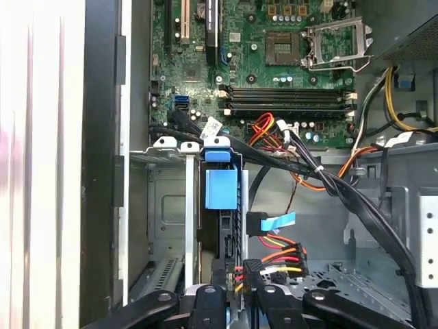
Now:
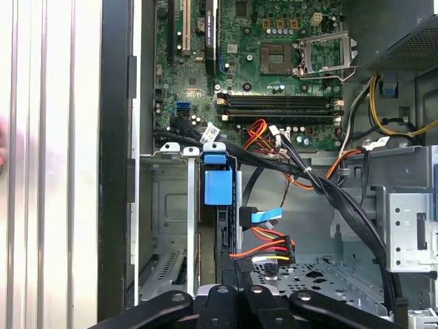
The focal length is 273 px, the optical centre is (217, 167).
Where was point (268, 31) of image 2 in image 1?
[274, 18]
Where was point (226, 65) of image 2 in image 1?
[229, 55]
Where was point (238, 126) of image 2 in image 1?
[242, 121]
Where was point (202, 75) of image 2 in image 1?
[203, 65]
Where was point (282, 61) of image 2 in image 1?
[290, 51]
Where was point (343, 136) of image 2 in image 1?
[356, 133]
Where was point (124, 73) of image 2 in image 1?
[111, 55]
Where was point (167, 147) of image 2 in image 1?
[162, 142]
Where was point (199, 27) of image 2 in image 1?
[199, 13]
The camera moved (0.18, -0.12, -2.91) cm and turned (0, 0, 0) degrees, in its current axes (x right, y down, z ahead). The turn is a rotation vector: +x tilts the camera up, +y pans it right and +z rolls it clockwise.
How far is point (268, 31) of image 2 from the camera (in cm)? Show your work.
In image 1: (274, 18)
Lens distortion: small
Without the rotation = (274, 18) rotated by (0, 0, 0) degrees = (274, 18)
Shift in y = 18 - 31 = -13 px
Pixels from centre = 18 - 167 = -149 px
Depth = (focal length × move down - pixels from centre × move ahead) / shift = (273 × (-0.12) - (-149) × (-2.91)) / (-13) = (-32.76 - 433.59) / (-13) = -466.35 / (-13) = 35.9 cm
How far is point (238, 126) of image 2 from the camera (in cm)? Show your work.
In image 1: (242, 121)
Lens distortion: small
Without the rotation = (242, 121) rotated by (0, 0, 0) degrees = (242, 121)
Shift in y = 121 - 126 = -5 px, too small to triangulate
Estimated depth ≈ 34.2 cm
